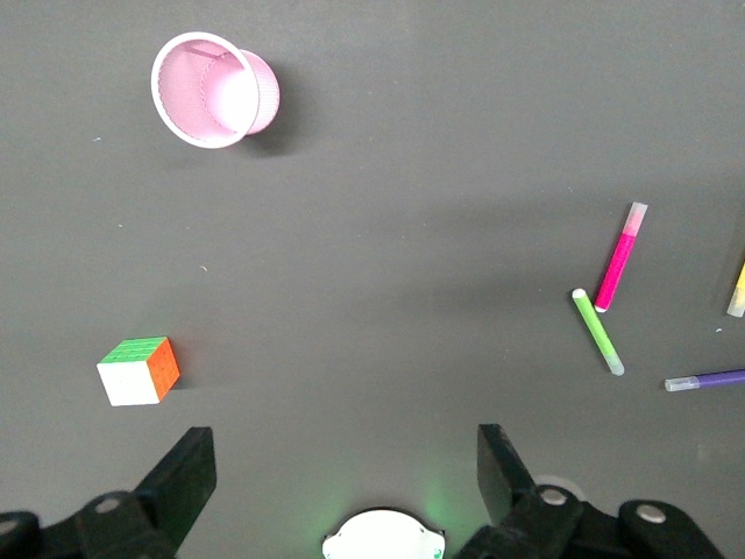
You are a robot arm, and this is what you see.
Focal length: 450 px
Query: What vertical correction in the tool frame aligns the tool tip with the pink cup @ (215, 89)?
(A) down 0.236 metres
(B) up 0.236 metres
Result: (B)
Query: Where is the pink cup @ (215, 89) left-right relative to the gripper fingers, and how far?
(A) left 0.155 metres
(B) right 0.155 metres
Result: (A)
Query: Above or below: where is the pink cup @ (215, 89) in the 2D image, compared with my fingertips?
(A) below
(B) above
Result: (B)
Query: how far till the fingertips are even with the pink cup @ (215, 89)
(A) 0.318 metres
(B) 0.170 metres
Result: (A)
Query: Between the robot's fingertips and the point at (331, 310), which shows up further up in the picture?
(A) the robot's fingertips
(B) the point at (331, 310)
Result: (B)
